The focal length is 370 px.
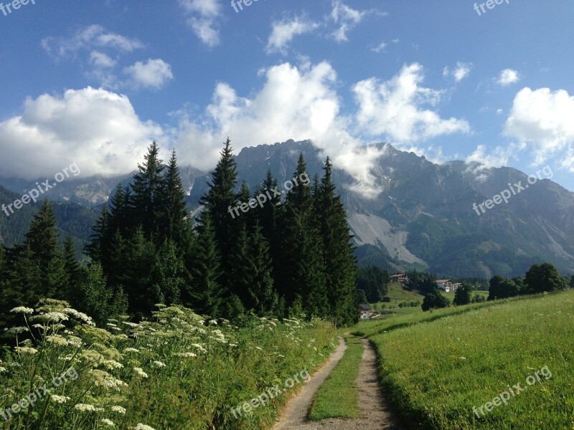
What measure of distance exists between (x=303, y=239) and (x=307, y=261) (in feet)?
8.55

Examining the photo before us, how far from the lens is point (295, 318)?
2348 cm

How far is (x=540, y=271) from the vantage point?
6034 cm

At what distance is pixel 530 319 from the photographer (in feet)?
62.8

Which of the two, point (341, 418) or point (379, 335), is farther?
point (379, 335)

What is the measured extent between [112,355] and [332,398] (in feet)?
28.3

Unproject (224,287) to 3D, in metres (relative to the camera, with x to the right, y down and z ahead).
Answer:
(-6.53, 7.50, 38.25)

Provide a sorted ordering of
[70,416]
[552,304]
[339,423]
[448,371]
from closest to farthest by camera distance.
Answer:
1. [70,416]
2. [339,423]
3. [448,371]
4. [552,304]

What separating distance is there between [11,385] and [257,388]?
23.4ft

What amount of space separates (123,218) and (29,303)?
51.2 ft

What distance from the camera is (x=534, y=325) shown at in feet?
55.2

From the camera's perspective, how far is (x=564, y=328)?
47.4 feet

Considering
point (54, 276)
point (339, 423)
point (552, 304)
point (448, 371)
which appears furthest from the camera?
point (54, 276)

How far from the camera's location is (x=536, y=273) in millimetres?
60875

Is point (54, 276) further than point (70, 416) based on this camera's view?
Yes

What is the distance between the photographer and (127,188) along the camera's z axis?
52.7 metres

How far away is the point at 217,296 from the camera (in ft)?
119

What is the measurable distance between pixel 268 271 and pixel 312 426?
27282mm

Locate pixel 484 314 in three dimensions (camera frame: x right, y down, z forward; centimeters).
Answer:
(1496, 752, 2783)

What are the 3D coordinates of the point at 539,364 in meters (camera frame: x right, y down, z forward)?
(7.16, 4.25, 10.44)

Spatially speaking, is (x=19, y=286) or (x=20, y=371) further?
(x=19, y=286)

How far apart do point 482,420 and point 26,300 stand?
149 ft

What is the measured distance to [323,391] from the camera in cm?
1361
